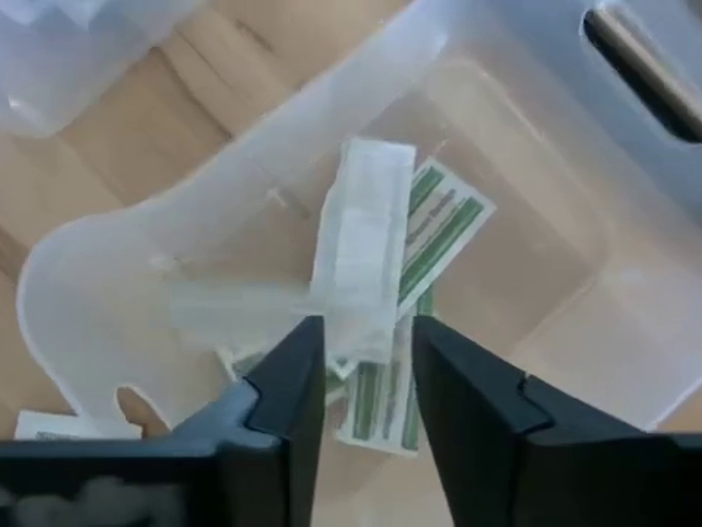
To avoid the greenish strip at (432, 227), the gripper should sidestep left.
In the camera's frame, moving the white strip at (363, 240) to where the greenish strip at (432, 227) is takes 0.027 meters right, 0.005 meters up and 0.001 meters back.
